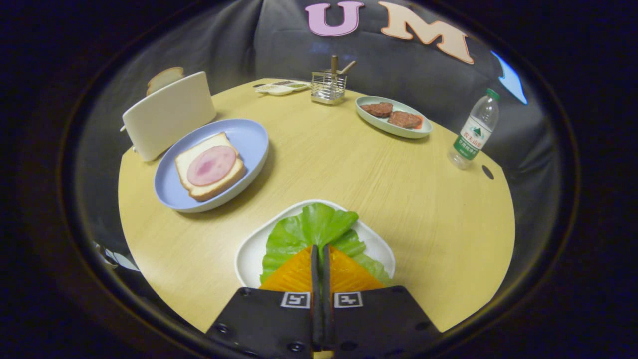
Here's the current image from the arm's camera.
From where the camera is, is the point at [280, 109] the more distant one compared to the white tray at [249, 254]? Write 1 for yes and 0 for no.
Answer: 1
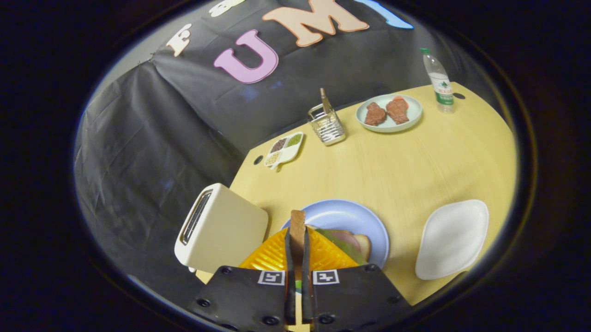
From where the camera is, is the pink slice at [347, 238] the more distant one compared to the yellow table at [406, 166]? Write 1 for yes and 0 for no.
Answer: 0
